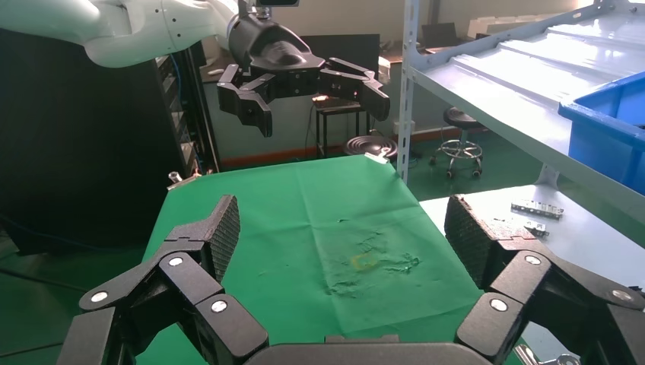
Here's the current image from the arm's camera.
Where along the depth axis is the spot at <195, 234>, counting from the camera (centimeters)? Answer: around 11.7 cm
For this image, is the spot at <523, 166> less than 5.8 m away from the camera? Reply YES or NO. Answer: YES
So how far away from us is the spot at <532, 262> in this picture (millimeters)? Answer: around 97 mm
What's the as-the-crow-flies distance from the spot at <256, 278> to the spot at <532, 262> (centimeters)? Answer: around 53.6 cm
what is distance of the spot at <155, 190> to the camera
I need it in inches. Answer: around 67.3 in
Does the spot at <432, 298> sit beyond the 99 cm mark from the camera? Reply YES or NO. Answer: NO
